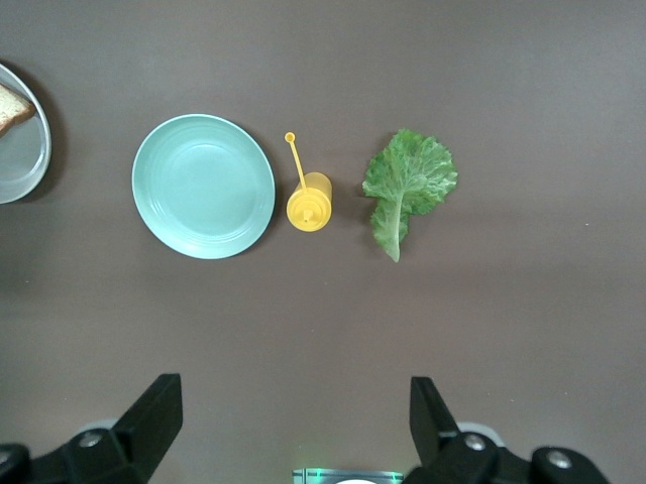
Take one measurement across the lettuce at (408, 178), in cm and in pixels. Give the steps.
True size ~ 14.3 cm
Endpoints: (372, 226), (438, 141)
Size in the image = sqrt((438 - 372)**2 + (226 - 141)**2) = 108 px
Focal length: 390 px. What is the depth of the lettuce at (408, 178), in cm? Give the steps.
Depth = focal length * true size / size in the image = 390 * 14.3 / 108 = 51.6 cm
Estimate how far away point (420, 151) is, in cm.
51.8
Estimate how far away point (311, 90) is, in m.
0.514
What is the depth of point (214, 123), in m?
0.512
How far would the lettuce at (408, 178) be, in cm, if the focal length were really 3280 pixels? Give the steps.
Depth = focal length * true size / size in the image = 3280 * 14.3 / 108 = 434.3 cm
